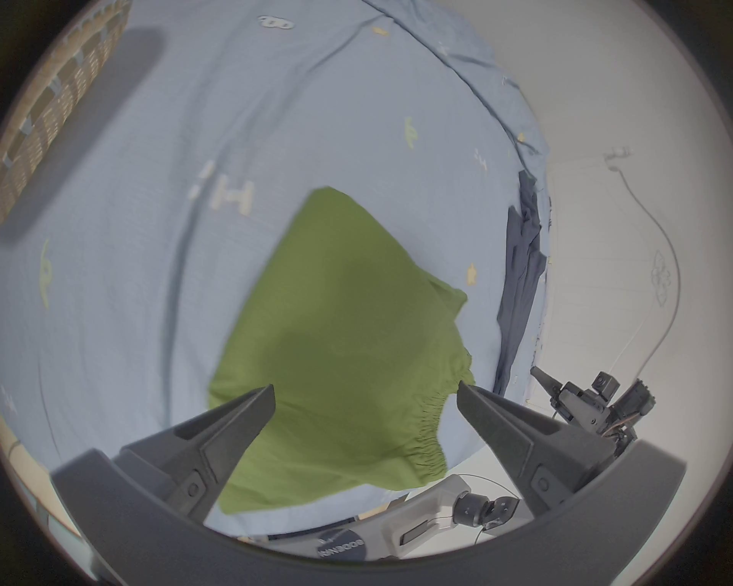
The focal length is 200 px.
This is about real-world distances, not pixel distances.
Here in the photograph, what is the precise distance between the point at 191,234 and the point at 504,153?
66.2 centimetres

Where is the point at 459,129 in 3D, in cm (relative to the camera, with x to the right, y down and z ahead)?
(16.9, -29.8, 27.4)

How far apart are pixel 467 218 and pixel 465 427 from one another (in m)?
0.427

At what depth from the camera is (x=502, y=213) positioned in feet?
1.226

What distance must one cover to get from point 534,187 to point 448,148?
591 millimetres

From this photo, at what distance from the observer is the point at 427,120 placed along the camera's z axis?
22.8 cm

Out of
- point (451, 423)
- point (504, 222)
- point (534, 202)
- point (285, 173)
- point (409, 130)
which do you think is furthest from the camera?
point (534, 202)

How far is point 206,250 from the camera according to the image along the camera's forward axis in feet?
0.383

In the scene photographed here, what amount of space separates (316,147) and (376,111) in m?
0.103

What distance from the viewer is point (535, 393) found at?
0.627 m

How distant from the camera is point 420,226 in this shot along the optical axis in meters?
0.228

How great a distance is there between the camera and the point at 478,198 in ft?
1.008

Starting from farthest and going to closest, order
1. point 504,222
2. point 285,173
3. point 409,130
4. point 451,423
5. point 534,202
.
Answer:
point 534,202, point 504,222, point 451,423, point 409,130, point 285,173

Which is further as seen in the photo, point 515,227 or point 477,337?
point 515,227

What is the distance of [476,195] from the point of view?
302 millimetres

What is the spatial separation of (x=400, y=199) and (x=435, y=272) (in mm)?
102

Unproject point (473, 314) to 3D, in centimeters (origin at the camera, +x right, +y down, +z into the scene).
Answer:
(18.3, 3.6, 31.3)

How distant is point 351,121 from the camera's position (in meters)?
0.167

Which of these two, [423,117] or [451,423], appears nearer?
[423,117]

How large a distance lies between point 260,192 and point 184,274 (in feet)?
0.274

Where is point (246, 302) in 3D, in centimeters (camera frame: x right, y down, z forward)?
(-9.0, 0.7, 13.5)

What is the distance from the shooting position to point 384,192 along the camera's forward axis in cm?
19.6

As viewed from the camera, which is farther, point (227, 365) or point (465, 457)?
point (465, 457)
